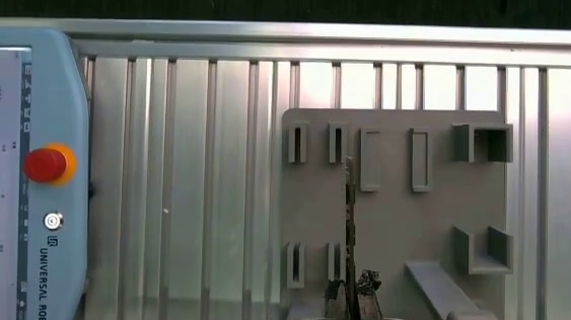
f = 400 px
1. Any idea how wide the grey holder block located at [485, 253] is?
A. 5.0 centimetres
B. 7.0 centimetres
A
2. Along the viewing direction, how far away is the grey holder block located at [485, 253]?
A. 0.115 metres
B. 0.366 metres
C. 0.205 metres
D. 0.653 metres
B
